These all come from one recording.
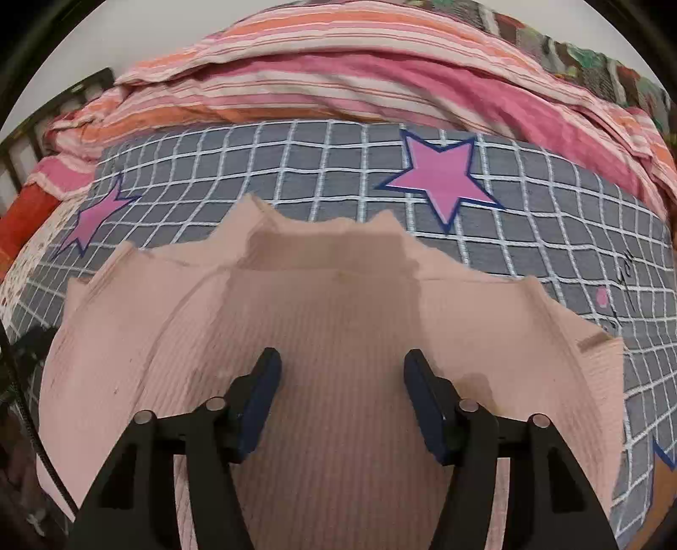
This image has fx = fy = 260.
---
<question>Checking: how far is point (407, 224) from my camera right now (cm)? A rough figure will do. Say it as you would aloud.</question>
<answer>twenty-one centimetres</answer>
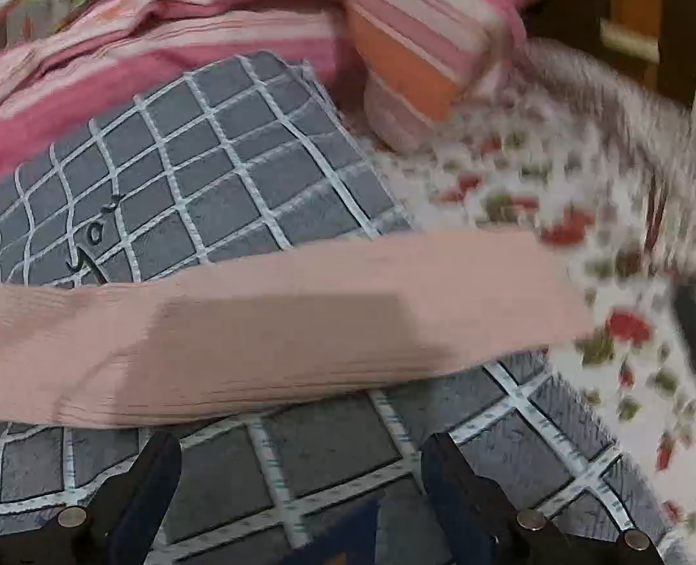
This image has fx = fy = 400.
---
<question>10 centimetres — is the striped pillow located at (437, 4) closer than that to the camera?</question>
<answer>nope</answer>
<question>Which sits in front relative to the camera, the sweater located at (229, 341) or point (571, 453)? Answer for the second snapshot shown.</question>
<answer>point (571, 453)</answer>
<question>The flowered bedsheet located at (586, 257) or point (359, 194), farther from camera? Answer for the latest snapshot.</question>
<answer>point (359, 194)</answer>
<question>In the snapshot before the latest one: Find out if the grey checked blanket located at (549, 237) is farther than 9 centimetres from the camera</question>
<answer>yep</answer>
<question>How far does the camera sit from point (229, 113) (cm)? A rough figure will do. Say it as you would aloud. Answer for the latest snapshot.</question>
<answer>twenty-seven centimetres</answer>
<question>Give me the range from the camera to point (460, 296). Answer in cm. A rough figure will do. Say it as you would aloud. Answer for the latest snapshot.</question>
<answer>sixteen centimetres</answer>
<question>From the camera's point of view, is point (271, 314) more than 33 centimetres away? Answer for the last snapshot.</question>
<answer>nope</answer>
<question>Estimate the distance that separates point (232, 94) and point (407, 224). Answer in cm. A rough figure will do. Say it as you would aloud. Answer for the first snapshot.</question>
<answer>thirty centimetres</answer>
